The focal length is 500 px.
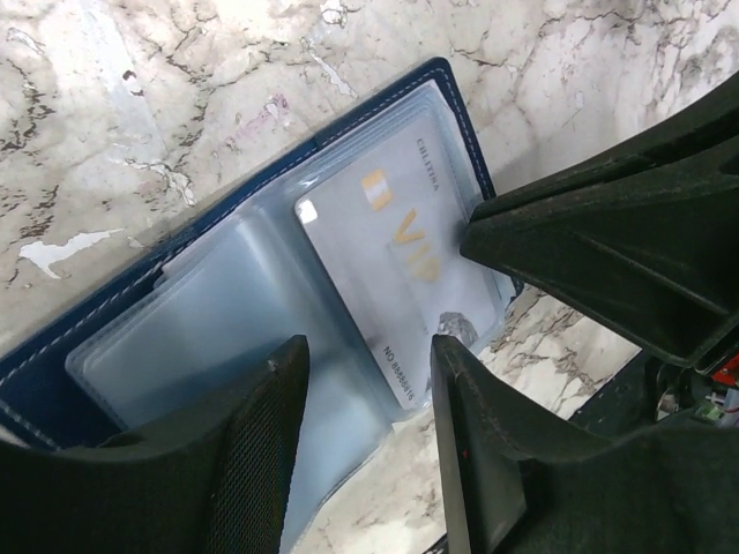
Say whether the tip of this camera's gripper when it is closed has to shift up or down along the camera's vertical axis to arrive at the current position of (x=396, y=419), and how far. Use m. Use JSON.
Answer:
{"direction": "down", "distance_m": 0.031}

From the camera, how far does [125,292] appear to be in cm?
12.6

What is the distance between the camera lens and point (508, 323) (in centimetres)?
22.3

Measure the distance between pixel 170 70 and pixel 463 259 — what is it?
0.11 meters

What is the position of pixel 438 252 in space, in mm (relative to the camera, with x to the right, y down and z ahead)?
(24, -9, 174)

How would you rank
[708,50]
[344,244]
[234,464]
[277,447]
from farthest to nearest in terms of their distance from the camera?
[708,50]
[344,244]
[277,447]
[234,464]

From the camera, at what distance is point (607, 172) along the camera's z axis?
0.15 meters

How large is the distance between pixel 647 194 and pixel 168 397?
13.7cm

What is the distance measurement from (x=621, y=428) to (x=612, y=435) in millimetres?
10

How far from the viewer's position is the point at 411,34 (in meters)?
0.17

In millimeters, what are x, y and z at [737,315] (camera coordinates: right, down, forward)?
(103, 11, 134)

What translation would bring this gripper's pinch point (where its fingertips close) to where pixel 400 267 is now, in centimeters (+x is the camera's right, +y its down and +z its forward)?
(1.0, -2.4, 1.7)

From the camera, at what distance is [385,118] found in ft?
0.53

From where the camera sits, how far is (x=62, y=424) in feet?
0.40

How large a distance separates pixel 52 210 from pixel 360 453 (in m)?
0.12

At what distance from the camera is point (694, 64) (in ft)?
0.92

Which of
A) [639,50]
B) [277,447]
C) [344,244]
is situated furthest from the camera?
[639,50]

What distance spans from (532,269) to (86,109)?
5.20 inches

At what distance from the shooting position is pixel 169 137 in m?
0.13

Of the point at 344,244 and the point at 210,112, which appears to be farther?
the point at 344,244

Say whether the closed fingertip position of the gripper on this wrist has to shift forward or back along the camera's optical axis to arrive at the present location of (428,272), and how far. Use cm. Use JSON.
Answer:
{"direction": "forward", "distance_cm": 2.4}

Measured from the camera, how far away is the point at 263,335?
14.5 centimetres

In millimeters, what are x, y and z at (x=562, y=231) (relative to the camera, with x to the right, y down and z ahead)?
(59, -14, 150)

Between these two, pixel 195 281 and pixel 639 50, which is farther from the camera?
pixel 639 50

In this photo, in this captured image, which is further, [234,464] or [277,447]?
[277,447]

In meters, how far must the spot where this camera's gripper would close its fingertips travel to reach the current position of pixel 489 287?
0.07

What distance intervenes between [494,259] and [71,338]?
12.2 centimetres
